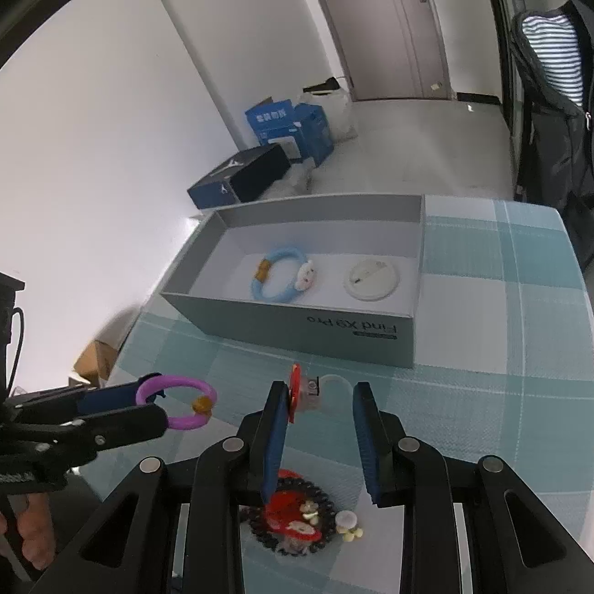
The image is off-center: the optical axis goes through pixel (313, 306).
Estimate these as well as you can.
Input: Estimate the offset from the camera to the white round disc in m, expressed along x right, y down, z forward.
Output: [0.038, -0.029, 0.213]
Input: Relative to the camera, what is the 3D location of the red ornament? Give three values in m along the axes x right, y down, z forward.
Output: [-0.020, 0.115, 0.132]
